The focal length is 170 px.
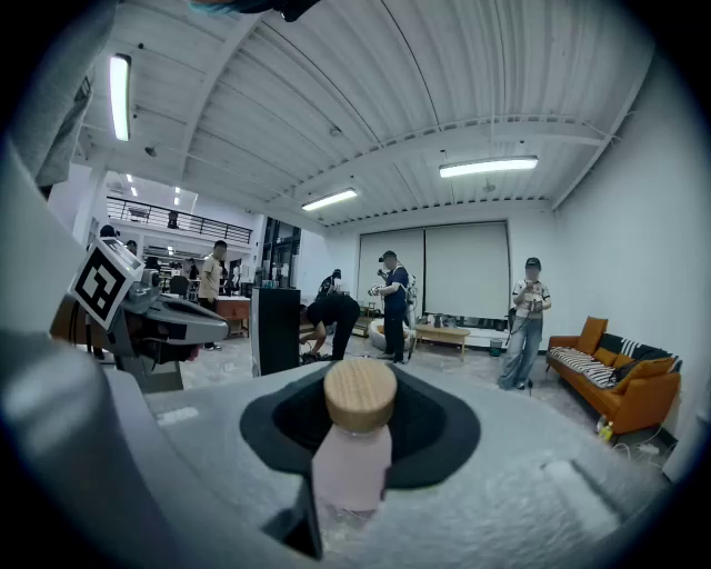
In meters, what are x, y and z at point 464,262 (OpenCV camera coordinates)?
(2.248, -0.321, 3.254)

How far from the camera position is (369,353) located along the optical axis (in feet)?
9.090

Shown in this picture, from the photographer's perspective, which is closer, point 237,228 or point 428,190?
point 428,190

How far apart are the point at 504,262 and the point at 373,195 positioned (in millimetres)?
3041

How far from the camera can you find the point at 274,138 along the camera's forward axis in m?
1.663

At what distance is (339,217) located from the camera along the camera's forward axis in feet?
14.296

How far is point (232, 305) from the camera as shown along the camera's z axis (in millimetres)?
2894

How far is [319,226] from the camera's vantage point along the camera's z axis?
4.870m

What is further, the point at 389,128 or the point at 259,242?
the point at 259,242

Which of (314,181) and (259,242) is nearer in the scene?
(314,181)

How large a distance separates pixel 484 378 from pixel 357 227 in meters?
4.335

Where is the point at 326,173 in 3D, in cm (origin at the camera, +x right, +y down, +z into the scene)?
(-56.7, -169.8, 244.3)

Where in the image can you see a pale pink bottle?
(352, 460)

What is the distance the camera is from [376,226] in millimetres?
4242

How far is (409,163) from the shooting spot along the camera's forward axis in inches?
85.60

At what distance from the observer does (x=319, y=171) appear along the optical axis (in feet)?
8.095

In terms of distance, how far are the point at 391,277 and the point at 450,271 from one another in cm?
185.6

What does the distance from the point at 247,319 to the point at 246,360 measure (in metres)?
1.452

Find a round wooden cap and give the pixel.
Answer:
[360,393]
